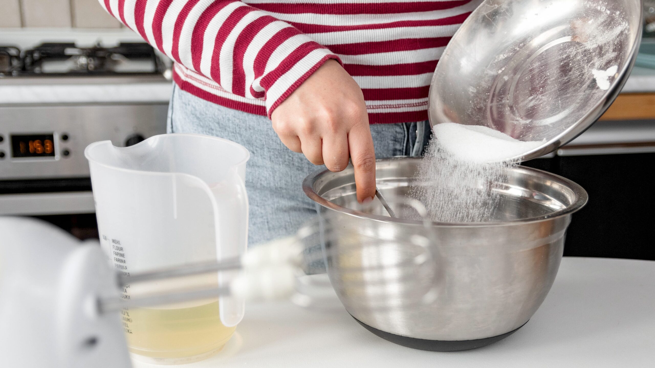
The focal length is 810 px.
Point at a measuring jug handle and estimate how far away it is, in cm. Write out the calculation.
Pixel: (230, 238)
Edges: (229, 326), (233, 167)
Apparent size = √((233 − 229)² + (326 − 167)²) = 159 px
Actual size ≈ 12.3 cm
Distance from the camera = focal length × actual size ÷ apparent size = 810 × 12.3 ÷ 159 = 62.7 cm
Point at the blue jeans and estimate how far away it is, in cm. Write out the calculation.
Pixel: (277, 160)
Edges: (167, 129), (419, 154)
Apparent size = √((419 − 167)² + (154 − 129)²) = 253 px
Actual size ≈ 31.1 cm
Distance from the camera = focal length × actual size ÷ apparent size = 810 × 31.1 ÷ 253 = 99.6 cm
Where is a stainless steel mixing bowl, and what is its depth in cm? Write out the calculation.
Pixel: (456, 262)
Edges: (327, 258), (560, 256)
Apparent size = √((560 − 327)² + (258 − 256)²) = 233 px
Actual size ≈ 19.3 cm
Distance from the camera = focal length × actual size ÷ apparent size = 810 × 19.3 ÷ 233 = 67.1 cm
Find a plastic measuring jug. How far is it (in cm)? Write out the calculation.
Pixel: (173, 232)
Edges: (163, 135), (186, 361)
Apparent size = √((186 − 163)² + (361 − 135)²) = 227 px
Actual size ≈ 18.5 cm
Distance from the camera = focal length × actual size ÷ apparent size = 810 × 18.5 ÷ 227 = 66.0 cm
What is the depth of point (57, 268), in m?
0.462
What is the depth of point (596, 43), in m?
0.824
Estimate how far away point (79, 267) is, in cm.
46.1
